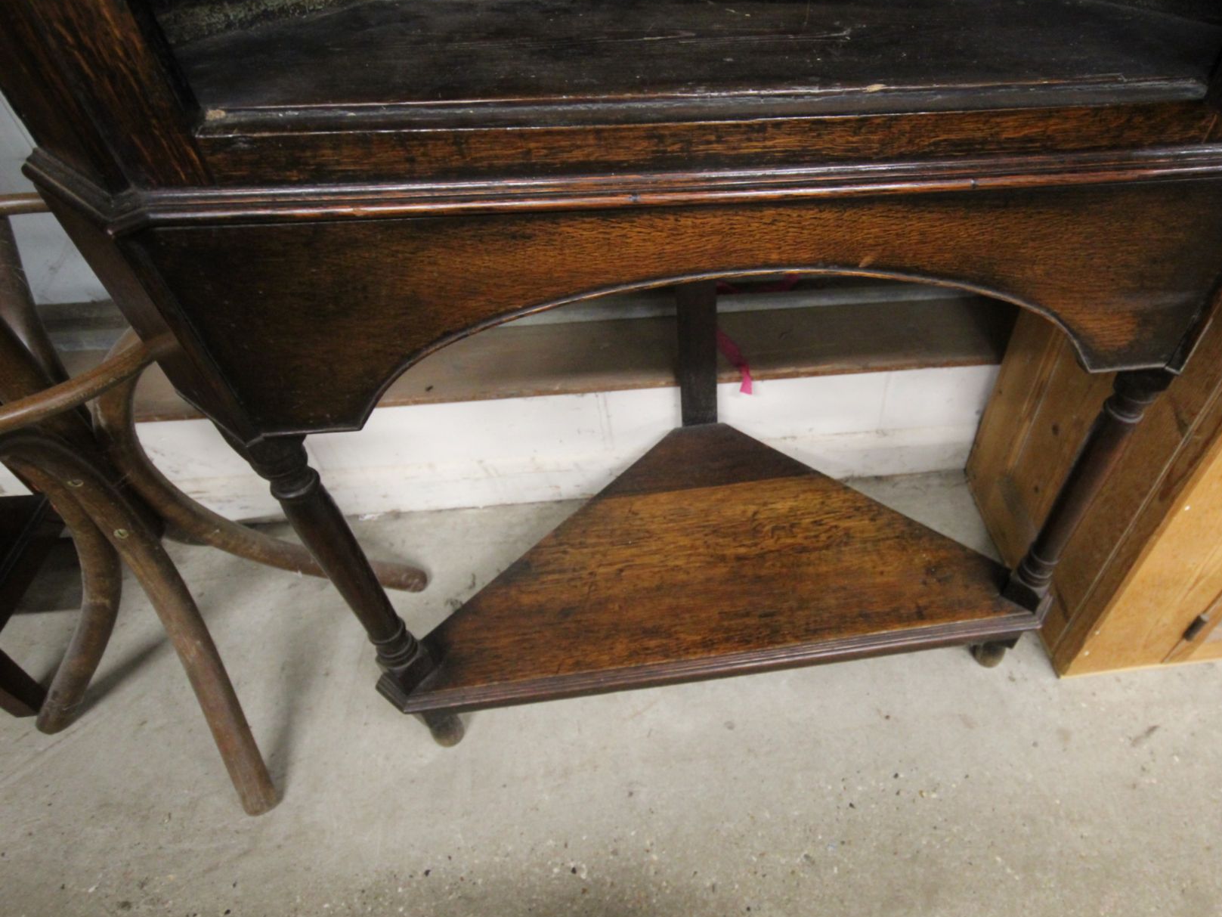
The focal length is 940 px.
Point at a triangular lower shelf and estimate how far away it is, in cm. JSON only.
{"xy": [709, 581], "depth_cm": 98.9}
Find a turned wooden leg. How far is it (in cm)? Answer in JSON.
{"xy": [345, 568], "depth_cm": 78.7}
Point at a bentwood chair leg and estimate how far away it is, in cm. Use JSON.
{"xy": [200, 515], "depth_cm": 94.9}
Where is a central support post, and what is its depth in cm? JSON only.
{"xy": [695, 351], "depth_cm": 104.3}
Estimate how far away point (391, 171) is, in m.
0.536
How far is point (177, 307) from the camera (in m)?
0.563
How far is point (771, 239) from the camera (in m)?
0.594
